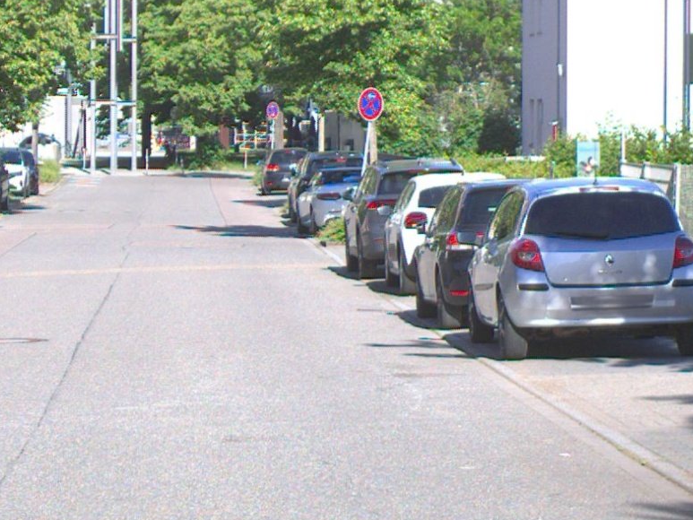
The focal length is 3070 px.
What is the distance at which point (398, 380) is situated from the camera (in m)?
23.5

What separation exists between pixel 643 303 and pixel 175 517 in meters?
11.3

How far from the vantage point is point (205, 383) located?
22.8 meters

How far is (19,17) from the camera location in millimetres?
70793

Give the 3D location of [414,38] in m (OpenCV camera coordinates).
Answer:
(1.26, -4.10, 57.06)

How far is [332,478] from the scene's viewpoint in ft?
52.4

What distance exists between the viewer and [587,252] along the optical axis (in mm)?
24957

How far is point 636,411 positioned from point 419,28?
3802 centimetres

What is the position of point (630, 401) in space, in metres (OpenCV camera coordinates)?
(1.92, 0.94, 20.81)

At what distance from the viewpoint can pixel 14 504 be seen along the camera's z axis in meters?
14.5

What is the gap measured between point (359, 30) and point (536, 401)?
35.9 meters

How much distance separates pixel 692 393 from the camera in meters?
21.3

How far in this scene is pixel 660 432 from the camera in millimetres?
18651

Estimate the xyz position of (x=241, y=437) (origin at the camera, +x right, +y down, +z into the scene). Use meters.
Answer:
(-0.63, 1.06, 18.45)

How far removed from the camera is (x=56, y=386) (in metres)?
22.6
